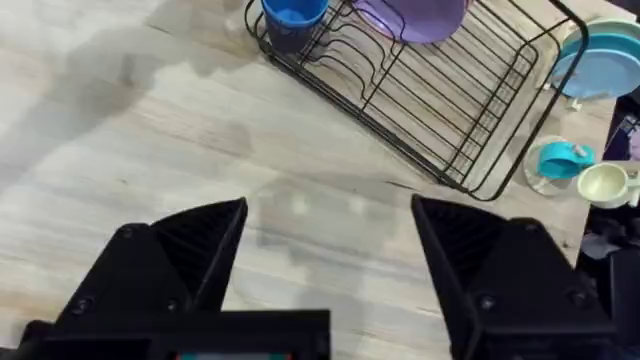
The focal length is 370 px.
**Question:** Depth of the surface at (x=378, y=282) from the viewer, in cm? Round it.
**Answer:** 55 centimetres.

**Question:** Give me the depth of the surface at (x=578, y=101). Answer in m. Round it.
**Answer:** 0.60 metres, roughly.

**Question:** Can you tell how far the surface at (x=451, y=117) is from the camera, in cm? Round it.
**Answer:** That's 57 centimetres.

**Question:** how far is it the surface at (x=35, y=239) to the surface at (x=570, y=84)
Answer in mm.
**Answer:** Roughly 795 millimetres in a straight line.

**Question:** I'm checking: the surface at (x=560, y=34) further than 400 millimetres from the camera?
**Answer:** Yes

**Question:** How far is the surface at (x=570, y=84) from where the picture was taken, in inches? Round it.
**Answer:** Somewhere near 23 inches.

